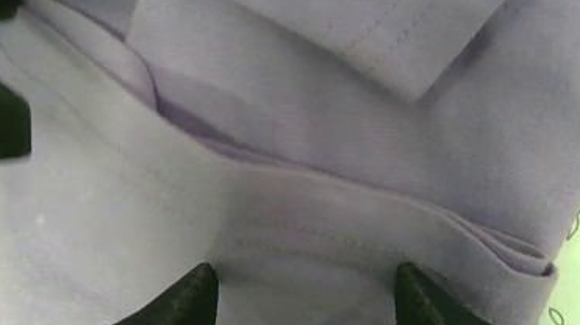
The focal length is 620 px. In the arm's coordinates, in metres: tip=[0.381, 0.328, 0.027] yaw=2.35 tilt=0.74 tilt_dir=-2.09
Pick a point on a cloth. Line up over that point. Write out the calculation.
Cloth: at (318, 52)
Going straight down, the gripper lands at: (305, 276)
Gap right in the picture ≈ 0.002 m
Gap up in the picture ≈ 0.054 m
Picture right, in the arm's axes = (cos(yaw), sin(yaw)) = (cos(2.35), sin(2.35)) = (-0.703, 0.711)
Picture up, in the arm's axes = (-sin(yaw), cos(yaw)) = (-0.711, -0.703)
Move = gap right × picture right + gap up × picture up = 0.002 × (-0.703, 0.711) + 0.054 × (-0.711, -0.703) = (-0.040, -0.037) m
Goal = tip + move = (0.381, 0.328) + (-0.040, -0.037) = (0.341, 0.291) m
Length of the move = √((-0.040)² + (-0.037)²) = 0.054 m
Lined up before moving (within 0.02 m)? 0.054 ≥ 0.02, so no
